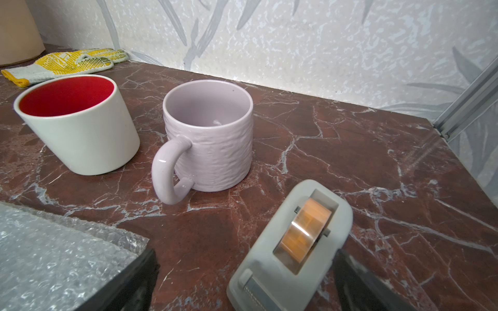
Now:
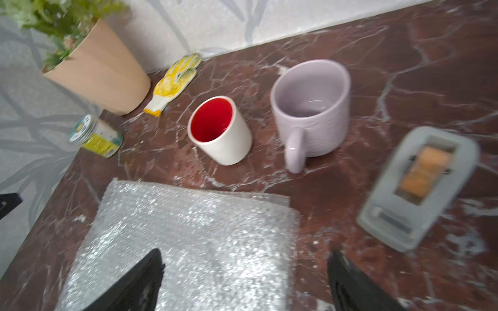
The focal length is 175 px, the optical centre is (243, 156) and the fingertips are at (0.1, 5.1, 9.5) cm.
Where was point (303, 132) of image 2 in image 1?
[186, 146]
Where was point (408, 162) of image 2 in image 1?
[293, 215]
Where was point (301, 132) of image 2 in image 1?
[183, 144]
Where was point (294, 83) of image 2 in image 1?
[201, 99]
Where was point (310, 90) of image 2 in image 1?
[217, 112]
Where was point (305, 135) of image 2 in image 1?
[189, 151]
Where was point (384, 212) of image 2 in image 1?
[254, 279]
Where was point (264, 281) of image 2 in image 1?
out of view
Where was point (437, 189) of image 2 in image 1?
[315, 253]
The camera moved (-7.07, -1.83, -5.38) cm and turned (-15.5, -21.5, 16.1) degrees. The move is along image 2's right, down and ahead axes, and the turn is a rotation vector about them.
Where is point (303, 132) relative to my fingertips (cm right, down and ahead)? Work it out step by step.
Match in image 1: (186, 146)
Lens distortion: small
Without the rotation = (186, 146) rotated by (15.5, 21.5, -16.1) degrees = (245, 106)
Shift in x = 245 - 303 = -58 px
Pixels from centre = 245 - 243 = 2 px
Depth = (focal length × move right - pixels from centre × move ahead) / shift = (175 × (-7.07) - 2 × (-5.38)) / (-58) = (-1237.25 - (-10.76)) / (-58) = -1226.49 / (-58) = 21.1 cm
Right of the camera ≈ 7.3 cm
Down from the camera ≈ -2.7 cm
From the fingertips = (right, down, depth) - fingertips = (7.3, -2.7, 21.1) - (0.1, 5.1, 9.5) = (7.2, -7.8, 11.6) cm
Between the fingers? no
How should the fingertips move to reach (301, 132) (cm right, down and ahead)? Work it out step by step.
Match in image 1: (183, 144)
Lens distortion: small
Without the rotation = (183, 144) rotated by (15.5, 21.5, -16.1) degrees = (242, 105)
Shift in x = 242 - 301 = -59 px
Pixels from centre = 242 - 243 = -1 px
Depth = (focal length × move right - pixels from centre × move ahead) / shift = (175 × (-7.07) - (-1) × (-5.38)) / (-59) = (-1237.25 - 5.38) / (-59) = -1242.63 / (-59) = 21.1 cm
Right of the camera ≈ 7.1 cm
Down from the camera ≈ -2.7 cm
From the fingertips = (right, down, depth) - fingertips = (7.1, -2.7, 21.1) - (0.1, 5.1, 9.5) = (7.0, -7.8, 11.6) cm
Between the fingers? no
